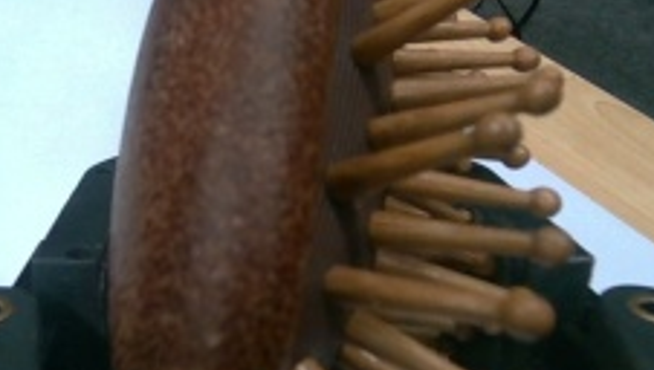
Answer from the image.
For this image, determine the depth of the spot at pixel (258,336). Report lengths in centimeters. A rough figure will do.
6 cm
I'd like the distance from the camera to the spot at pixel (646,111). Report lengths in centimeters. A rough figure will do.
133 cm
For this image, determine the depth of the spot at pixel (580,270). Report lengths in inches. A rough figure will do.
3 in
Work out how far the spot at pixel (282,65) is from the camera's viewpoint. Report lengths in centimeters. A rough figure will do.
6 cm
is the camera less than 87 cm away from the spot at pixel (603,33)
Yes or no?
No
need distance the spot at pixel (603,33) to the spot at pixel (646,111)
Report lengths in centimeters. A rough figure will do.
22 cm
